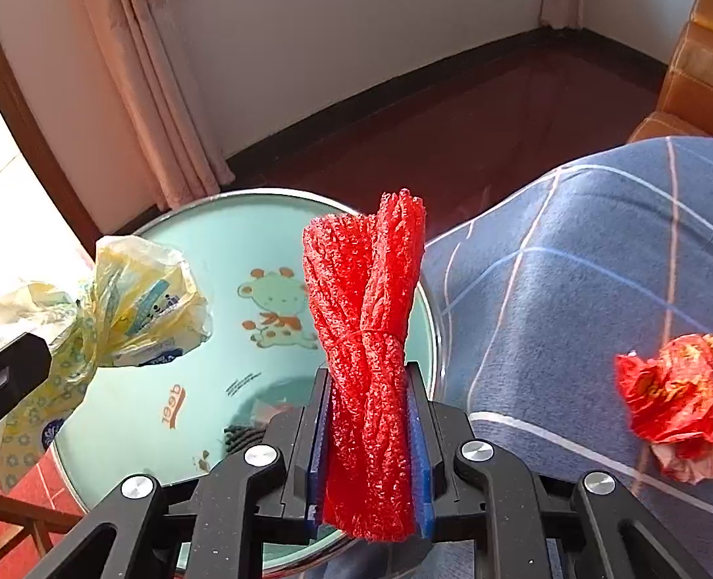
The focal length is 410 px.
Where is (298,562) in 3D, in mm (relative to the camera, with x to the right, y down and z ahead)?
(-22, 104, 128)

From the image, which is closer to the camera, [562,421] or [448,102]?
[562,421]

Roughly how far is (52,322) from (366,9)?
1.365m

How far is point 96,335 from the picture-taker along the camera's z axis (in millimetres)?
137

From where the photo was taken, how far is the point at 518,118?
1.417 meters

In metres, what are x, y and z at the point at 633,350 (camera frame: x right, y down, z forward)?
(0.125, 0.029, 0.153)

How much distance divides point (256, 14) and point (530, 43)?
1666 mm

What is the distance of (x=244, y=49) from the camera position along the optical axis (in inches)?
37.06

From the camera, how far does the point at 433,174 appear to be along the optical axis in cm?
122.6

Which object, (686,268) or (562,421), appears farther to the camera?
(686,268)

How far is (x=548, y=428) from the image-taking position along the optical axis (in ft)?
0.450

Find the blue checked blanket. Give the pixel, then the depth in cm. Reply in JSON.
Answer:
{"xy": [597, 266], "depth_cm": 18.0}

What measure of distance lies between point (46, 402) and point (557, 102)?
1916 millimetres

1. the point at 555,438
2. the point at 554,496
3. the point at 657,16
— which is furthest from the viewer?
the point at 657,16

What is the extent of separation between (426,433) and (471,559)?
0.073m

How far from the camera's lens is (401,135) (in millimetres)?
1359

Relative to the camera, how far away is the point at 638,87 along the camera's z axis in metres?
1.635

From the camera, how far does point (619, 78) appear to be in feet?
5.522

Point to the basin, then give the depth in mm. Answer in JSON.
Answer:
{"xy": [222, 239], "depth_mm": 272}
